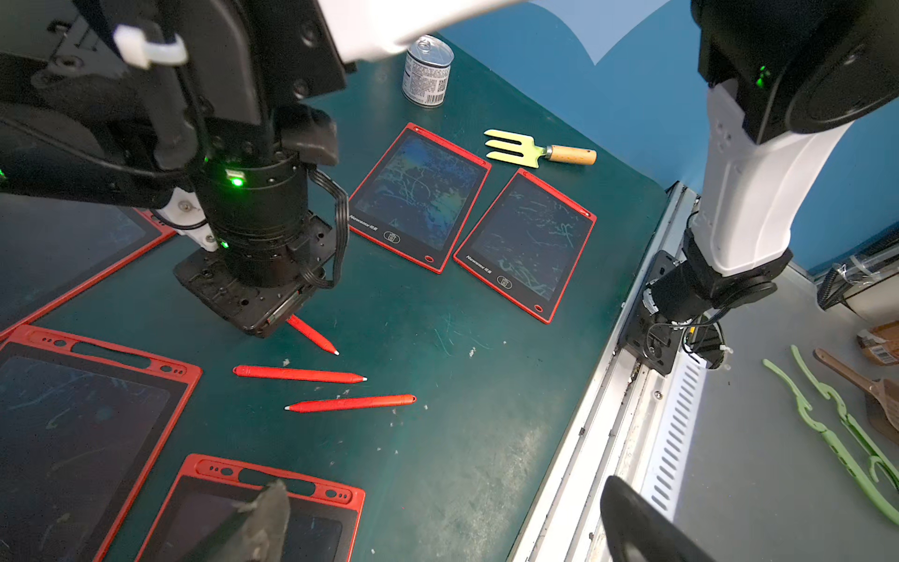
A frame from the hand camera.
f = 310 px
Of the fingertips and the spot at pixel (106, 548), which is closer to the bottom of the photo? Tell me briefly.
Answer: The spot at pixel (106, 548) is closer to the bottom edge than the fingertips.
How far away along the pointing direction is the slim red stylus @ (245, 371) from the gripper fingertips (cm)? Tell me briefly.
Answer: 16.4 cm from the fingertips.
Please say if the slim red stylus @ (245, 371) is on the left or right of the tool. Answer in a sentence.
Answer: That's left.
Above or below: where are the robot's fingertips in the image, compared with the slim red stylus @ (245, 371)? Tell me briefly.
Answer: In the image, the robot's fingertips are below the slim red stylus @ (245, 371).
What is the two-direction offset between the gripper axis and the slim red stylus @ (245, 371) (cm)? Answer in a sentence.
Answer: Move 17.7 cm to the left and 8.7 cm down.
